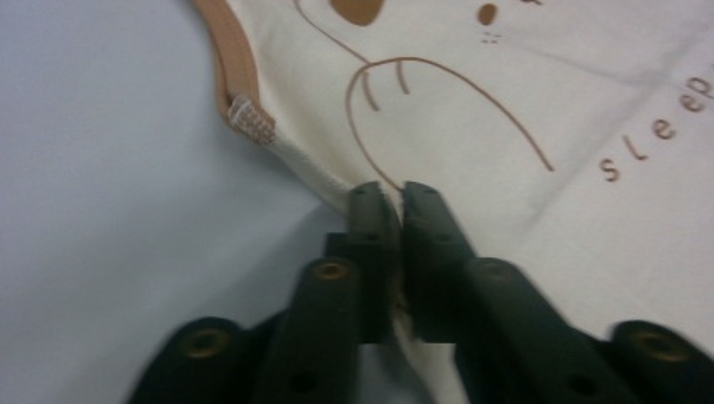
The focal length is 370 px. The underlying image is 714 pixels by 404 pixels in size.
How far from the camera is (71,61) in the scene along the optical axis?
12.4 cm

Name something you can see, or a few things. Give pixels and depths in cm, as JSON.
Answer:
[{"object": "bodysuit", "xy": [524, 101], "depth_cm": 12.7}, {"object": "small white woven label", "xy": [251, 118], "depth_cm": 10.0}]

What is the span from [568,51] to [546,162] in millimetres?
50

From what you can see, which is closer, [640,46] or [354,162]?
[354,162]

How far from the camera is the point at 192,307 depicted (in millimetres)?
99

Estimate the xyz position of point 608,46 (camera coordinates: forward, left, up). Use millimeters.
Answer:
(139, -96, 60)

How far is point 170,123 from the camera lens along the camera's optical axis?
0.12m

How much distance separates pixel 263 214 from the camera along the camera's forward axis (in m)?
0.11

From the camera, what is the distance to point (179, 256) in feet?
0.34

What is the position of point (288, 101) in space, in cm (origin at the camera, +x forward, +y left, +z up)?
(10.8, 2.0, 3.0)

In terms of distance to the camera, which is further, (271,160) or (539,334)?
(271,160)

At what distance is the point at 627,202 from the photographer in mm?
115

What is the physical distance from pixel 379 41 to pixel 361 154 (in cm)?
5.5

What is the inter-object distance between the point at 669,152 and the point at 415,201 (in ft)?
0.32

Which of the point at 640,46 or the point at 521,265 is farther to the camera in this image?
the point at 640,46

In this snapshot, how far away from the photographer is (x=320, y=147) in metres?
0.10

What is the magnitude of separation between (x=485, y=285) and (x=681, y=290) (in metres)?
0.08

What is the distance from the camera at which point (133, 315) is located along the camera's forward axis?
0.10 metres
